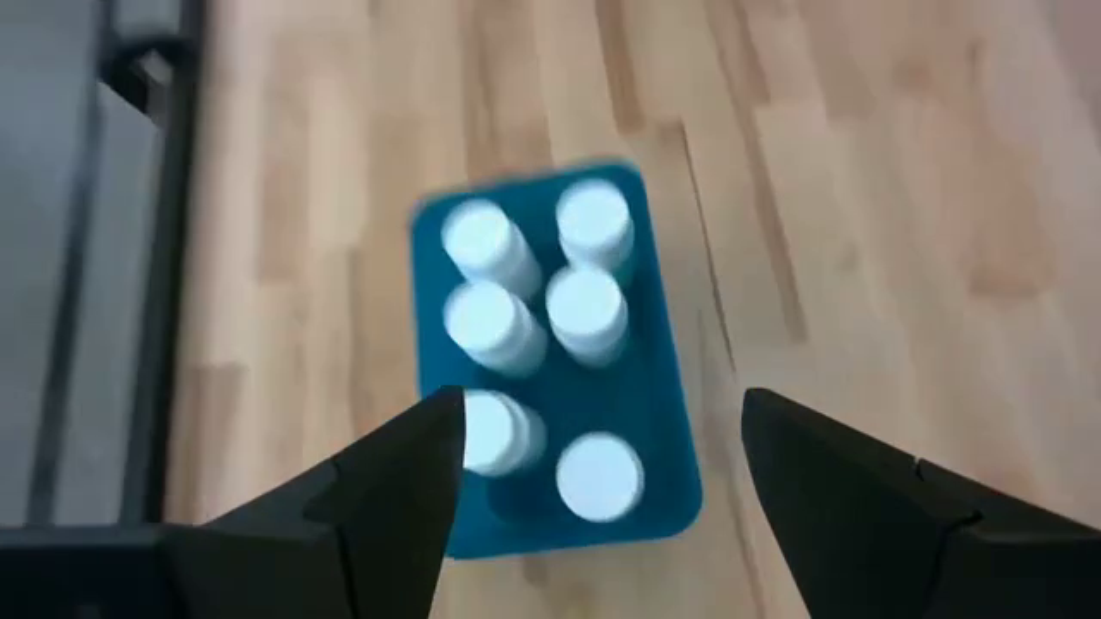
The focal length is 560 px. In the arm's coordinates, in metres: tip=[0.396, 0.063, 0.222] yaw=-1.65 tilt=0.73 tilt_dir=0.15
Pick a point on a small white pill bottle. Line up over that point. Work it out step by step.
Small white pill bottle: at (587, 303)
Spot straight below the gripper: (645, 472)
Error right in the image: about -0.022 m
Error up in the image: about 0.076 m
Image right, in the arm's axes = (cos(yaw), sin(yaw)) = (cos(-1.65), sin(-1.65)) = (-0.079, -0.997)
Image up, in the arm's axes = (-sin(yaw), cos(yaw)) = (0.997, -0.079)
Move = error right * image right + error up * image up = -0.022 * (-0.079, -0.997) + 0.076 * (0.997, -0.079) = (0.078, 0.016) m
Target = tip + move = (0.396, 0.063) + (0.078, 0.016) = (0.474, 0.079) m
Length of the move = sqrt(0.078^2 + 0.016^2) = 0.080 m
Lined up before the move (within 0.02 m)? 0.080 >= 0.02, so no
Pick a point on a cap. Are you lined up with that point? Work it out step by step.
Cap: at (597, 473)
Spot straight below the gripper: (645, 472)
Error right in the image: about -0.020 m
Error up in the image: about -0.001 m
Image right, in the arm's axes = (cos(yaw), sin(yaw)) = (cos(-1.65), sin(-1.65)) = (-0.079, -0.997)
Image up, in the arm's axes = (-sin(yaw), cos(yaw)) = (0.997, -0.079)
Move = error right * image right + error up * image up = -0.020 * (-0.079, -0.997) + (-0.001) * (0.997, -0.079) = (0.001, 0.020) m
Target = tip + move = (0.396, 0.063) + (0.001, 0.020) = (0.397, 0.083) m
Length of the move = sqrt(0.001^2 + 0.020^2) = 0.02002 m
Lined up (within 0.02 m)? 0.02002 >= 0.02, so no
